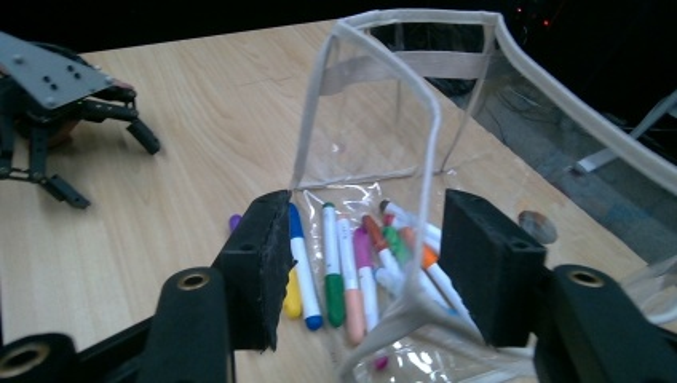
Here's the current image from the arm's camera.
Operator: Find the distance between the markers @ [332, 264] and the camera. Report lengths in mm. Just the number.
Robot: 335
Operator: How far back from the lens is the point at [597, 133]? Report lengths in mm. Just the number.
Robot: 207
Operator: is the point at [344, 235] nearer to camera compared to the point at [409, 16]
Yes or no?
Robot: No
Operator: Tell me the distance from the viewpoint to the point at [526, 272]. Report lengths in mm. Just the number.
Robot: 70
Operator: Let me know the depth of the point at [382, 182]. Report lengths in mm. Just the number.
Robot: 433
